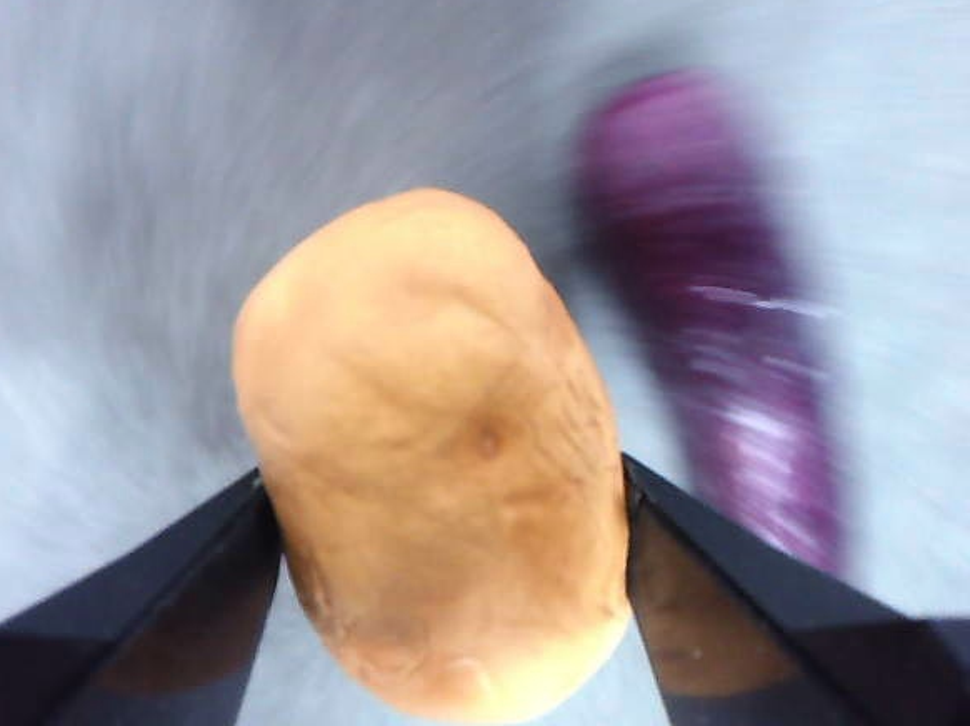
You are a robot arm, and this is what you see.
Query: Please say distance from gripper finger tip until the potato at pixel (437, 460). Don't use digits.
Result: Three centimetres.
